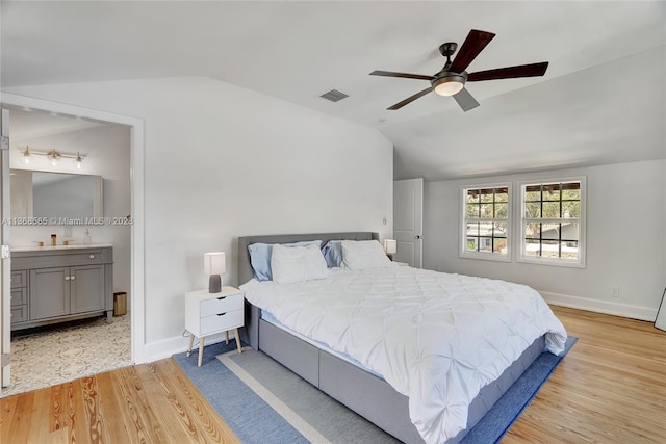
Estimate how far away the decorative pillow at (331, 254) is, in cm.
412.9
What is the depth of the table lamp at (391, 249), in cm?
494.5
